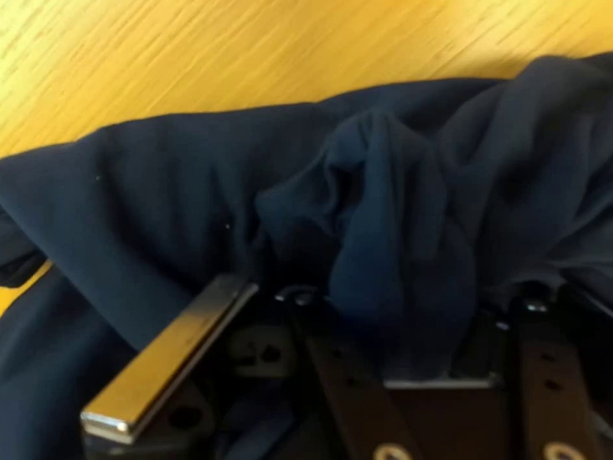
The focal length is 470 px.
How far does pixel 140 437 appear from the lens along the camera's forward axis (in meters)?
0.081

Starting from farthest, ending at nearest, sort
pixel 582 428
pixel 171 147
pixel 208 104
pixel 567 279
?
pixel 208 104
pixel 171 147
pixel 567 279
pixel 582 428

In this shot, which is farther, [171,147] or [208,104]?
[208,104]

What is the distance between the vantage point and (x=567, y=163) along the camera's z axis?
0.130 m

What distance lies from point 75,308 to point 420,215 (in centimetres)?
12.0

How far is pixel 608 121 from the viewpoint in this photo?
0.133 metres

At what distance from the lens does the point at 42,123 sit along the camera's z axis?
0.181 meters

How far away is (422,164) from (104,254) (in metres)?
0.098

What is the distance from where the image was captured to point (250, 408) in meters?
0.118

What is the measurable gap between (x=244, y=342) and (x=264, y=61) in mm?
107

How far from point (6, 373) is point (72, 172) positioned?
0.070m

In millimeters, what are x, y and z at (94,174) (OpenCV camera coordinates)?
(-68, -18, 149)

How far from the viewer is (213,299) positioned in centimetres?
12.0

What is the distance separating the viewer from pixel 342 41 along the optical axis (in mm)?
171

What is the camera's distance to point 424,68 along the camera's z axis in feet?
0.570

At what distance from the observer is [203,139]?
157 mm

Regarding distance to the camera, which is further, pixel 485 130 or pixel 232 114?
pixel 232 114

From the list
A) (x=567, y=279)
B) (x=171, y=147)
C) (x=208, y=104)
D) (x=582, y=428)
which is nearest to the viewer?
(x=582, y=428)

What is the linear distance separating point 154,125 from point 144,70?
0.098 ft

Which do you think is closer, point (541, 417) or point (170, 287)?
point (541, 417)

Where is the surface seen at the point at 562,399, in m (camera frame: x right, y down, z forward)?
(0.044, 0.029, 0.085)

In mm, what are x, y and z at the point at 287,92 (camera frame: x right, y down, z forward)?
(-7, -51, 177)
